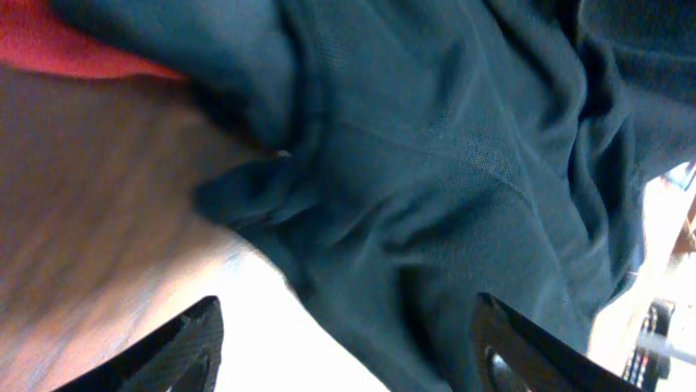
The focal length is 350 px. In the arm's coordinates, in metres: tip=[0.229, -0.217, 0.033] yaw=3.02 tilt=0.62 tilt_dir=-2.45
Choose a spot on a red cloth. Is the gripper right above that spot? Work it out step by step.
Red cloth: at (45, 47)
Spot straight below the gripper: (294, 287)
Gap right in the picture ≈ -0.074 m
Gap up in the picture ≈ 0.075 m
Picture right, in the arm's axes = (cos(yaw), sin(yaw)) = (cos(3.02), sin(3.02)) = (-0.993, 0.121)
Picture up, in the arm's axes = (-sin(yaw), cos(yaw)) = (-0.121, -0.993)
Move = gap right · picture right + gap up · picture up = -0.074 · (-0.993, 0.121) + 0.075 · (-0.121, -0.993) = (0.064, -0.083) m
Goal = tip + move = (0.229, -0.217) + (0.064, -0.083) = (0.293, -0.300) m
Distance to move = √(0.064² + (-0.083)²) = 0.105 m
Lined up (within 0.02 m)? 0.105 ≥ 0.02, so no
